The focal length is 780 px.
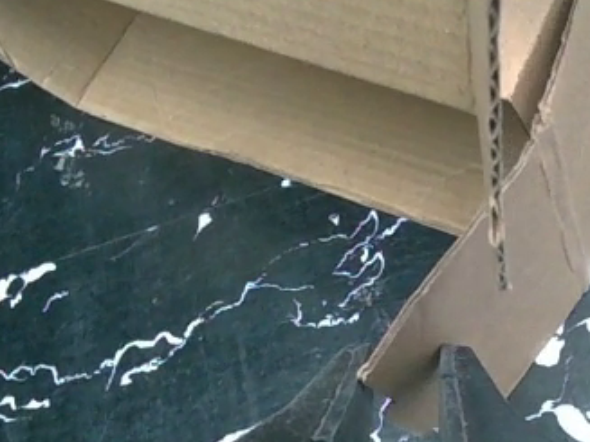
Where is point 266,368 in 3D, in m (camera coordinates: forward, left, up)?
(0.221, 0.007, -0.041)

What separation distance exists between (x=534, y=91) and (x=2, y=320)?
0.633 ft

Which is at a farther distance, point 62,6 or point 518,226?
point 62,6

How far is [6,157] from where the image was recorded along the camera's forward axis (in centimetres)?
29.3

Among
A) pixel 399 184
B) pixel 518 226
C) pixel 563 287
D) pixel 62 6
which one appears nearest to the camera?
pixel 518 226

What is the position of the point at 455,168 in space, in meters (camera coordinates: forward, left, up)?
(0.219, -0.046, 0.015)

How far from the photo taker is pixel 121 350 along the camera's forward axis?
0.796 feet

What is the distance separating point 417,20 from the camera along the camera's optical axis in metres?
0.12

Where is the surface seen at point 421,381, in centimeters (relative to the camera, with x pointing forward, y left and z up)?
(15.1, -2.5, -3.1)

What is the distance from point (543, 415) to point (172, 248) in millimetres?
124

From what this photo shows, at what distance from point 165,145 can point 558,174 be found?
0.15 m

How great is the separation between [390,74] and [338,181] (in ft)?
0.33

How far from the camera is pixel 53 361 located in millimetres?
251

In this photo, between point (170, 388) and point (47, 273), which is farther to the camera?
point (47, 273)

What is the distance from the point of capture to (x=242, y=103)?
258mm

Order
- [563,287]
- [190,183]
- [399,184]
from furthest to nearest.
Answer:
1. [190,183]
2. [399,184]
3. [563,287]

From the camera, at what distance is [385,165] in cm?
22.9

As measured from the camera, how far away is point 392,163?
0.747ft

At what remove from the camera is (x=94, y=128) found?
283mm

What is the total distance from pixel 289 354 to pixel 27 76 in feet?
0.46

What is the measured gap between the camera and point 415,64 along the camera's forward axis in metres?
0.13

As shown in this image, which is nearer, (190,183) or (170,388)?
(170,388)
